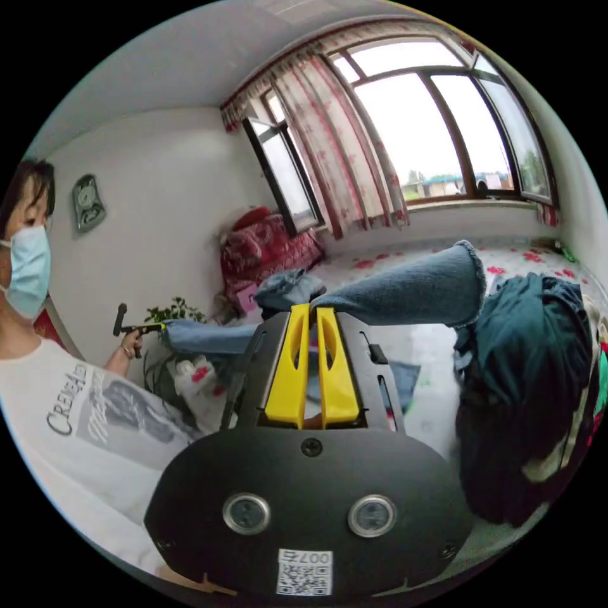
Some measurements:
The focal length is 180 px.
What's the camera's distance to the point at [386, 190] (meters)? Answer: It's roughly 1.661 meters from the lens.
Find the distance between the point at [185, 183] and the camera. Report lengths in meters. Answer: Looks like 1.498 meters.
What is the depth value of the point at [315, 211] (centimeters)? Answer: It's 231.0 centimeters away.
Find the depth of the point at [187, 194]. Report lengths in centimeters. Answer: Roughly 154.6 centimeters.
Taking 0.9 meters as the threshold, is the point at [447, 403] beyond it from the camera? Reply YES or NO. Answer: NO
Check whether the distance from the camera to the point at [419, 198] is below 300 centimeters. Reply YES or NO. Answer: YES
